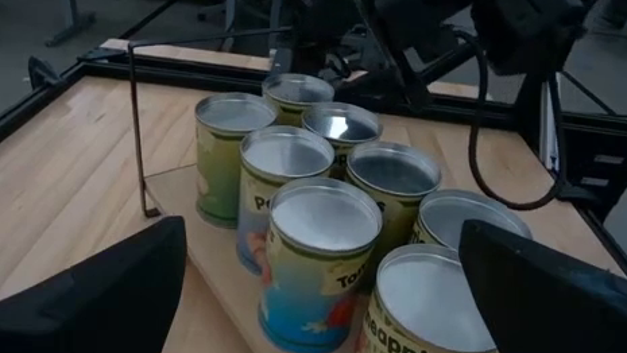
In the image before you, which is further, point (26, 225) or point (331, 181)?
point (26, 225)

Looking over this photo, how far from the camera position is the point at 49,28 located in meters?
3.285

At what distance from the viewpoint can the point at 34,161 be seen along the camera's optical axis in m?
0.480

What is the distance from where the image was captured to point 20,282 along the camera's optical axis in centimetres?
34.6

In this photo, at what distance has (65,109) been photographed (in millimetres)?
585

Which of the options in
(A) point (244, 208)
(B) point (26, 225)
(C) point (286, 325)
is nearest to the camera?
(C) point (286, 325)

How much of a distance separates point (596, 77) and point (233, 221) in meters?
4.105

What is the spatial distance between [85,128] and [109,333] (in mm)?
561

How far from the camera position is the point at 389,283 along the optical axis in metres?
0.229

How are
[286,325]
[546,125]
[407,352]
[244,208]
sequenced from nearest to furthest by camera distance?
[407,352] < [286,325] < [244,208] < [546,125]

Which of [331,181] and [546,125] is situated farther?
[546,125]

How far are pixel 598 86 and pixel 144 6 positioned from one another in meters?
3.989

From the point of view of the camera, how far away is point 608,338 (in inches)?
2.65

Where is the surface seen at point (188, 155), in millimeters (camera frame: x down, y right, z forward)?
(-27, -159, 544)

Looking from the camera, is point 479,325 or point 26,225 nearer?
point 479,325

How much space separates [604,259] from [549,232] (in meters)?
0.060

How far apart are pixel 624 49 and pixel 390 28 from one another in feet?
17.309

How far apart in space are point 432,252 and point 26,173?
0.437 m

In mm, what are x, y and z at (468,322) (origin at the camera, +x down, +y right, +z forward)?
(71, 75, 216)

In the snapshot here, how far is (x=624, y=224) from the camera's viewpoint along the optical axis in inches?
80.60

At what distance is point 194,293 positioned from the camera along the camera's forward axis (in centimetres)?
36.8

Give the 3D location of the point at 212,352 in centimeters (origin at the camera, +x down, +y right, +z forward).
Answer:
(13.1, -7.6, 32.5)

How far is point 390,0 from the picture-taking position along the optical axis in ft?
1.224
